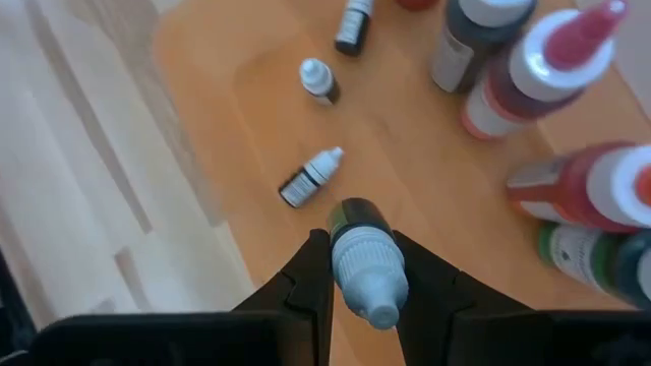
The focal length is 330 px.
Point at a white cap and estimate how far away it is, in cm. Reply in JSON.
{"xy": [367, 255], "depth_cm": 8.0}
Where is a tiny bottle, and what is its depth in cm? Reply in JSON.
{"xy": [299, 187], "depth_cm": 20.8}
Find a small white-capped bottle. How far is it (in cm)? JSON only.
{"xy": [319, 84], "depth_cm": 18.9}
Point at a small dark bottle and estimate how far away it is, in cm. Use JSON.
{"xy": [484, 21], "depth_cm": 12.6}
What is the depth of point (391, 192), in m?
0.216
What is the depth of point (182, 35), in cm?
25.2
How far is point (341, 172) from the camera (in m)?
0.223
